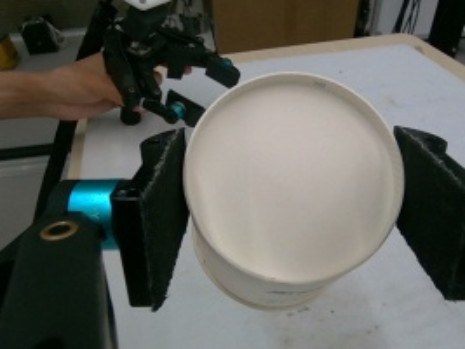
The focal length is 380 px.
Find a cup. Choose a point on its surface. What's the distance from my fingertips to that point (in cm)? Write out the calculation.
Where the fingertips would meet: at (288, 206), depth ≈ 11.2 cm
Cup: at (291, 185), depth ≈ 9.9 cm
Ahead = object depth - fingertip depth = 9.9 - 11.2 = -1.3 cm
Right of the fingertips ≈ 0.0 cm
Down from the fingertips ≈ -0.6 cm
Total distance = sqrt(ahead^2 + right^2 + down^2) = sqrt((-1.3)^2 + 0.0^2 + (-0.6)^2) = 1.4 cm
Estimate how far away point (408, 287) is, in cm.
27.5
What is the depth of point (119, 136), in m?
0.43
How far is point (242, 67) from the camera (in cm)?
56.6
